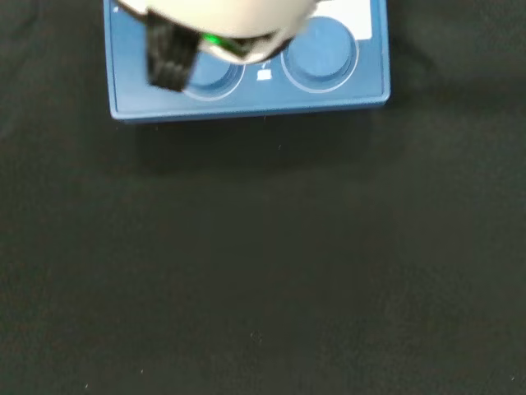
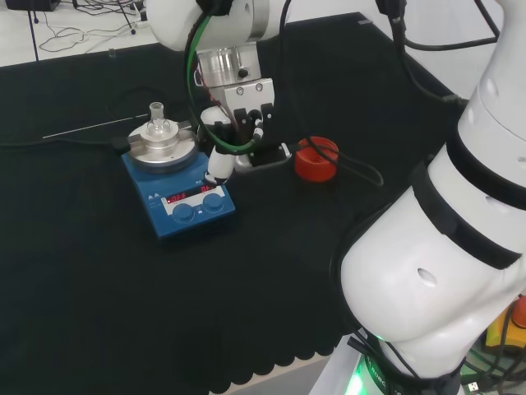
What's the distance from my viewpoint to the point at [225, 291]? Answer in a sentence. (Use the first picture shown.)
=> The camera's distance to the point at [225, 291] comes out to 0.291 metres.
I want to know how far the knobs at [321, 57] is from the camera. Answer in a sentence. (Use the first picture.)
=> The knobs at [321, 57] have a depth from the camera of 0.291 metres.
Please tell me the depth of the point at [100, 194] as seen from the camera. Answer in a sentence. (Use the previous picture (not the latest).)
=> The estimated depth of the point at [100, 194] from the camera is 0.316 metres.
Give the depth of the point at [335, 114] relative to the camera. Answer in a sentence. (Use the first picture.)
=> The z-distance from the camera to the point at [335, 114] is 0.325 metres.
